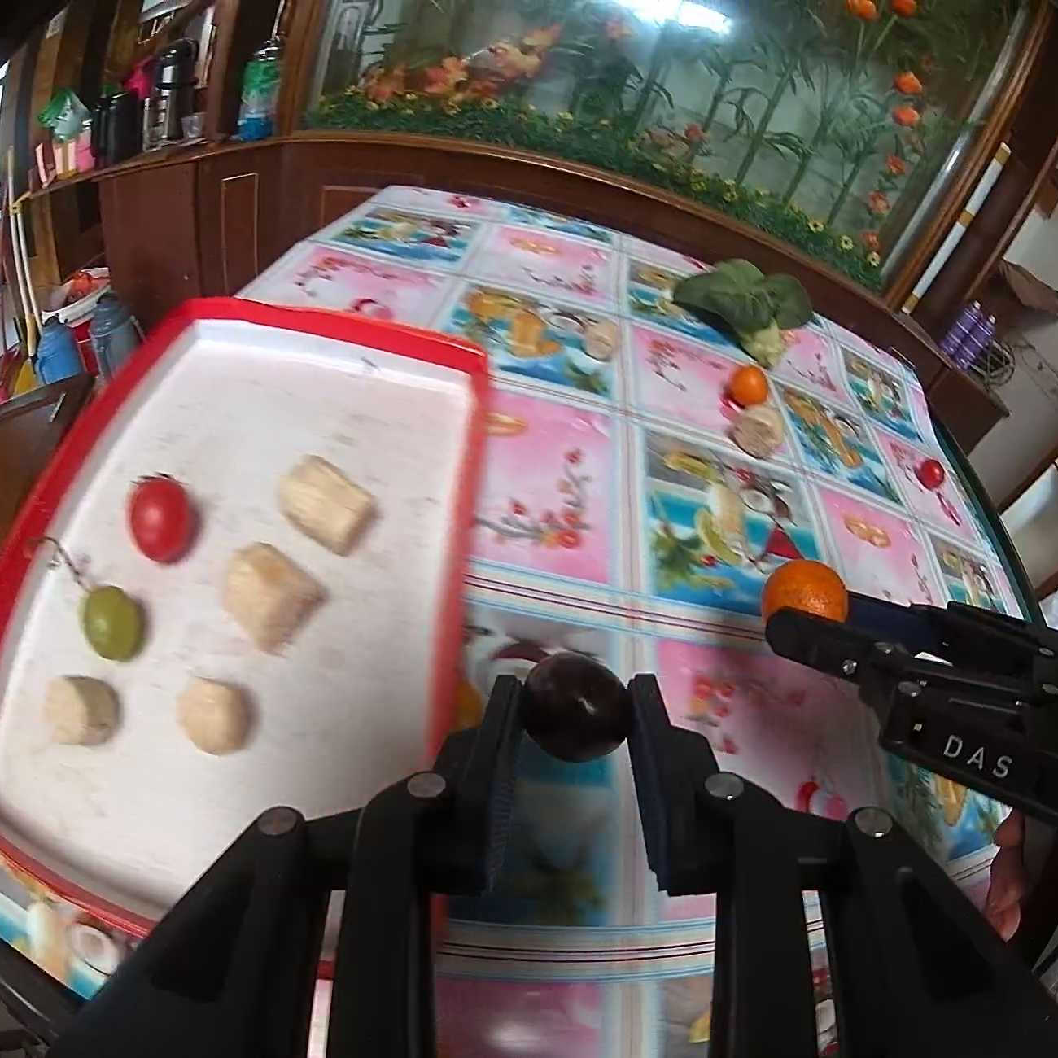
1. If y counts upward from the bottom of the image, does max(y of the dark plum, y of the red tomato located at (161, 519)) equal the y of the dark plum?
No.
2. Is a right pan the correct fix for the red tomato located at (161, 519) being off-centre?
No.
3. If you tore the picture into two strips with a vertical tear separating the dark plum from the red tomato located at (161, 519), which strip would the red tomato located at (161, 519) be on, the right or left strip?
Left.
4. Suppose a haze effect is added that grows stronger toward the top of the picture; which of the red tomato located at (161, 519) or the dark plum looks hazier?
The red tomato.
